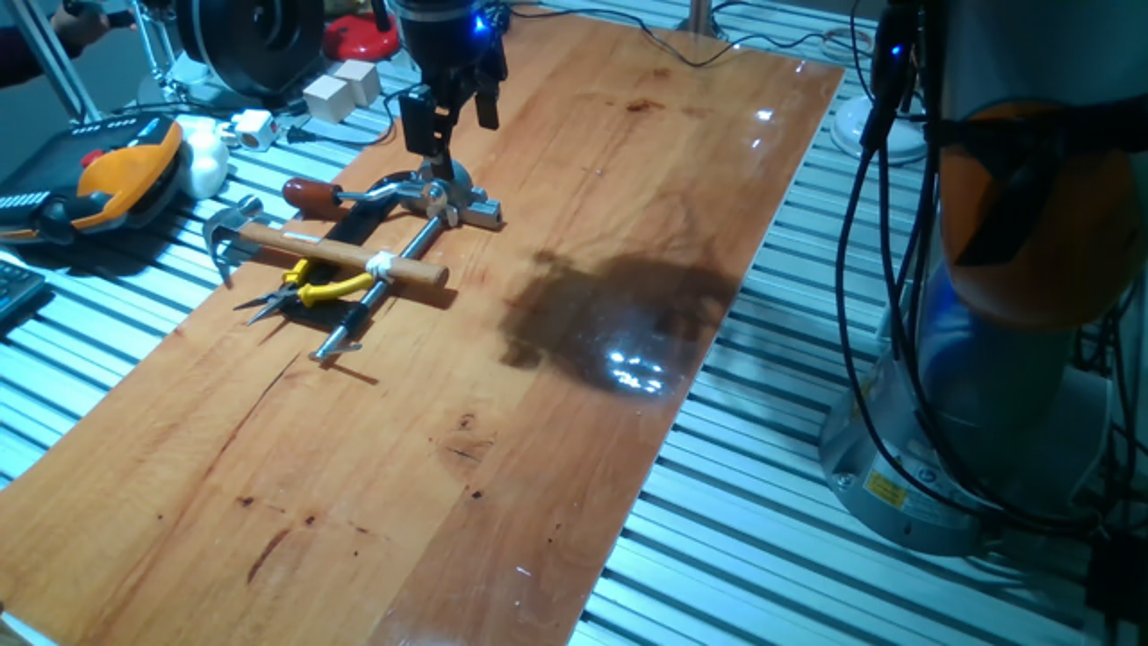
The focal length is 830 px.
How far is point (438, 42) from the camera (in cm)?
70.7
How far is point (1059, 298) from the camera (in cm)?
49.3
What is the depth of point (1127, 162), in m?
0.459
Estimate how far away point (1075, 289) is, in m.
0.487
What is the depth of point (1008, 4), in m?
0.456
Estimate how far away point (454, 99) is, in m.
0.757
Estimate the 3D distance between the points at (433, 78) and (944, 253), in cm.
45.2
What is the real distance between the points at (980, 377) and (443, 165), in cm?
50.7
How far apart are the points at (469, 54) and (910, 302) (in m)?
0.439
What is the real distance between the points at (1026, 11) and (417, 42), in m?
0.472
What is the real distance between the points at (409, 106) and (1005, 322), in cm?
50.4
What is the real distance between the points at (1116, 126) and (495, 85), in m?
0.544
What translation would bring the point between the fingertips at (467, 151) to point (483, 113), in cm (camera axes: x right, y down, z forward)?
1.5, -4.2, 1.5
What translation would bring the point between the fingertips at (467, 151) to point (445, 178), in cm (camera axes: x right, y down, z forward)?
-1.7, 3.3, -3.2
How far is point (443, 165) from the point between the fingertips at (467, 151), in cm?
5.3
